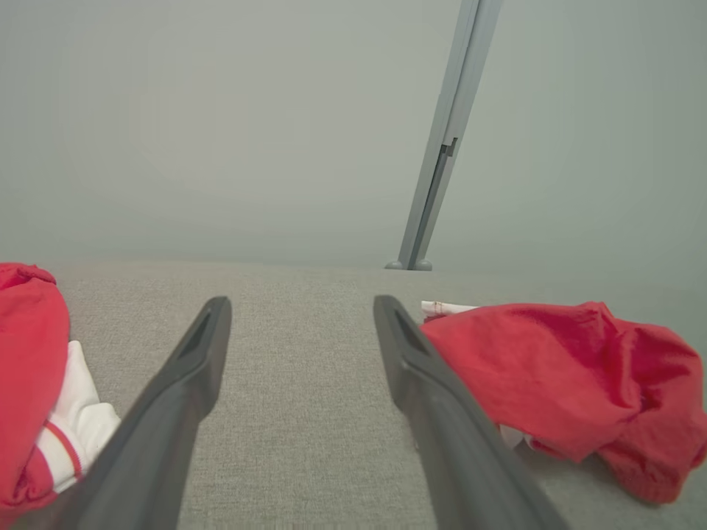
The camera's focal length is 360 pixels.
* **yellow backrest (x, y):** Not in this picture
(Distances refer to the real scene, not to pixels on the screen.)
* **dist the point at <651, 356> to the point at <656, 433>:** 5.5 cm
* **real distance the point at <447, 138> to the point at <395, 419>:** 61.2 cm
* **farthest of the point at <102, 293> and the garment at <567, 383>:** The point at <102, 293>
